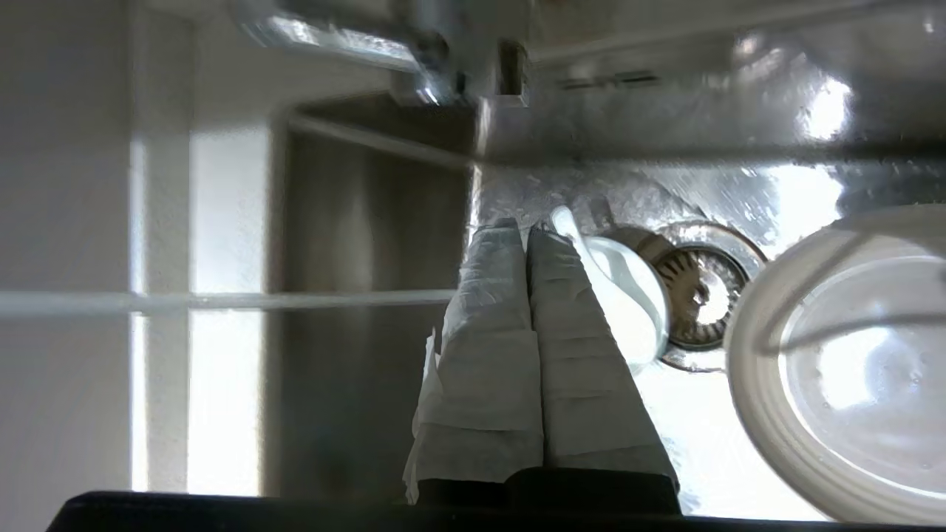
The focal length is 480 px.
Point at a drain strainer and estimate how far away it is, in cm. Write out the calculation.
Location: (704, 278)
Edges: (695, 246), (715, 346)
Size in the image = √((715 - 695)² + (346 - 246)²) = 102 px
Real size ≈ 7.5 cm
Distance = focal length · real size / size in the image = 480 · 7.5 / 102 = 35.3 cm
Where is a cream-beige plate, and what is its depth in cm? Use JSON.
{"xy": [836, 337], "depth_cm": 30.0}
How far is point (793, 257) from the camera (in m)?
0.31
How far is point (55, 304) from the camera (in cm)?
41.0
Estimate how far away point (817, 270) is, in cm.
30.2
